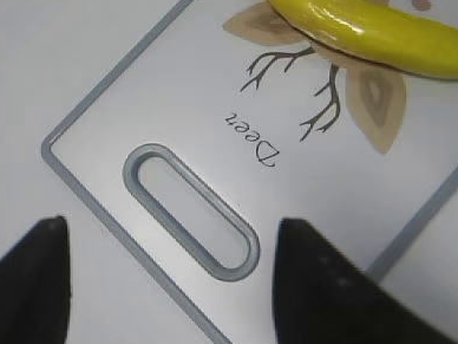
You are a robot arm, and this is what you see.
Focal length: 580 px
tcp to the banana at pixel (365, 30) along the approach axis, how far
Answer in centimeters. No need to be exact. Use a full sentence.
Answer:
Counting only the direction the gripper points, the banana is ahead of the jaw tips by 26 cm.
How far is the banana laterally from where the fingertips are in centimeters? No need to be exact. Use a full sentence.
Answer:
The horizontal offset in the image from the tool tip to the banana is 12 cm to the right.
